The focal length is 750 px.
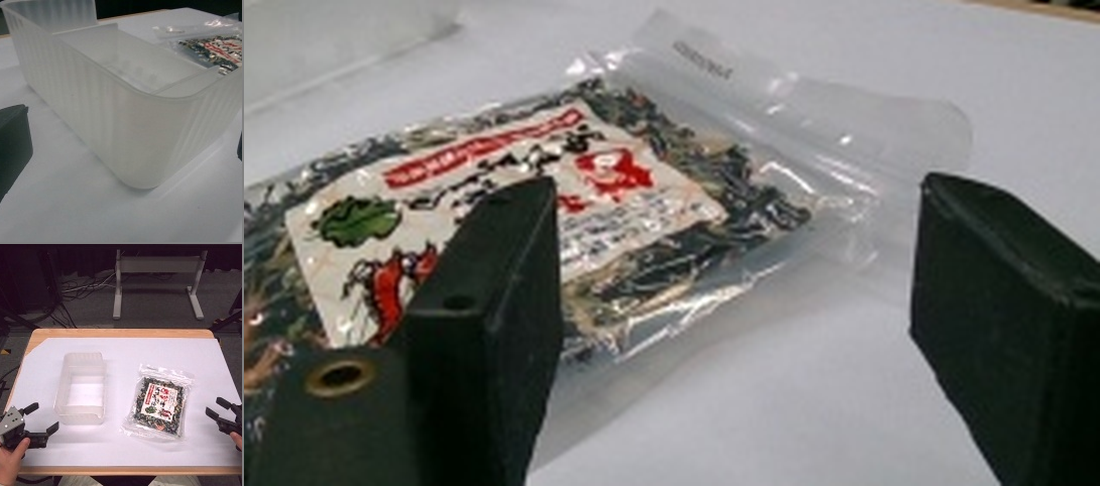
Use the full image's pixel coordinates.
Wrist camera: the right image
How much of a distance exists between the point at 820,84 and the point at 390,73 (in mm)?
220

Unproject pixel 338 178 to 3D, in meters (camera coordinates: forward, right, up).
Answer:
(0.262, -0.117, 0.023)

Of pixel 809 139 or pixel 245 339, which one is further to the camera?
pixel 809 139

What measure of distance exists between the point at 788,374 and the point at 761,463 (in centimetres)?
3.0

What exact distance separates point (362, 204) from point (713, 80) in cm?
17.3

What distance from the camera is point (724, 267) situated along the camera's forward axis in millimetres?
219

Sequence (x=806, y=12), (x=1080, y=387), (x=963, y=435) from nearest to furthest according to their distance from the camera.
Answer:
(x=1080, y=387), (x=963, y=435), (x=806, y=12)

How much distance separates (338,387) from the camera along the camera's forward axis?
0.07 meters

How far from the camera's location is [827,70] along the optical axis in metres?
0.36

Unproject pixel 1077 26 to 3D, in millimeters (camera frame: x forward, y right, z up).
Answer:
(382, 214, 114)

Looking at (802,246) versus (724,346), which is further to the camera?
(802,246)

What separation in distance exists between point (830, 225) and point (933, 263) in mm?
164

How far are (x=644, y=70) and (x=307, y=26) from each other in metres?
0.17

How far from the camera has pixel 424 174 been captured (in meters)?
0.26

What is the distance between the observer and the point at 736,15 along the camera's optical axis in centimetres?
42.4

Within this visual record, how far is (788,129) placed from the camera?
1.035ft

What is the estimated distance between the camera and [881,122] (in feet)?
1.00

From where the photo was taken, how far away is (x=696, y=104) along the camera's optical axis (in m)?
0.33

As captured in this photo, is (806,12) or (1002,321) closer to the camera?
(1002,321)

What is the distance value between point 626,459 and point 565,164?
114 millimetres

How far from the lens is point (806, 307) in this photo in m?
0.22

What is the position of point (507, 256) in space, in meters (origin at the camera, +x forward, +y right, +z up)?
(0.081, -0.018, -0.001)

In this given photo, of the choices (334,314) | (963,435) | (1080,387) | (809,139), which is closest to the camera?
(1080,387)
